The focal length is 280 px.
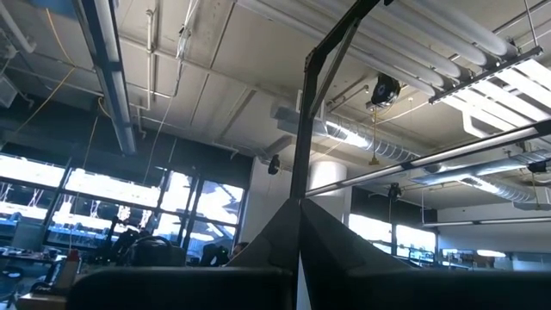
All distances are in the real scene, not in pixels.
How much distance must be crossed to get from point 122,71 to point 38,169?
2.694 m

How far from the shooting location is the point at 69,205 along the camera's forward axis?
3698 mm

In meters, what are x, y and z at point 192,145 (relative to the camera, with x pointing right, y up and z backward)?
(-1.387, 0.205, -4.554)

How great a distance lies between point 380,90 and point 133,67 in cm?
273.5

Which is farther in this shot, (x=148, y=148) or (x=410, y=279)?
(x=148, y=148)

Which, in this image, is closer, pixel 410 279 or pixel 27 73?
pixel 410 279

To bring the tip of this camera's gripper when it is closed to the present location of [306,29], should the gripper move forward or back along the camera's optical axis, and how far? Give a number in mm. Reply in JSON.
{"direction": "forward", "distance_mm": 1788}

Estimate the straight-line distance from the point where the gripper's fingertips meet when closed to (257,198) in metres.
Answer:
4.395

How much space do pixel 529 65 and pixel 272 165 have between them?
320.0 cm

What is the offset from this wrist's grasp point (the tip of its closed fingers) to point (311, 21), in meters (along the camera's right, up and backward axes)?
(0.218, 0.934, -1.762)

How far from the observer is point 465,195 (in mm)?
4780

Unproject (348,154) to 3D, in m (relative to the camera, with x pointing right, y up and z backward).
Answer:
(1.043, 0.046, -4.104)

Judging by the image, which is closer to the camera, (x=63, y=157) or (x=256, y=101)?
(x=256, y=101)

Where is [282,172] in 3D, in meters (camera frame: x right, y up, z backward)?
(0.092, -0.252, -4.705)

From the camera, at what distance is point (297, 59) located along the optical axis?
2.759 meters

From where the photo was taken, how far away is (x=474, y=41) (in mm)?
1872

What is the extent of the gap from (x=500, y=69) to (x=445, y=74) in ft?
1.142

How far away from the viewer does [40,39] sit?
301.0 centimetres

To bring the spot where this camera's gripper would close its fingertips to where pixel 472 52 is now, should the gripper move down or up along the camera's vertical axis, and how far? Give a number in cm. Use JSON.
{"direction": "up", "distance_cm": 76.0}

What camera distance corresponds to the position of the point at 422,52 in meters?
2.024

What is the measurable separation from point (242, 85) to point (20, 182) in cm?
320.2

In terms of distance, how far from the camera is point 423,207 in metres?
5.164

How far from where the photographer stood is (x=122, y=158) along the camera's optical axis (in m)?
4.109

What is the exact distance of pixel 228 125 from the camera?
13.017 feet

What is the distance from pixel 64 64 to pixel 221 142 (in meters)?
2.220

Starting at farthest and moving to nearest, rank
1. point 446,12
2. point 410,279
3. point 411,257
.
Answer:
point 411,257 → point 446,12 → point 410,279

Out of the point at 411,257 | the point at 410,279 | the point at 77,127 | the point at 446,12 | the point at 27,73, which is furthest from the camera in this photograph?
the point at 411,257
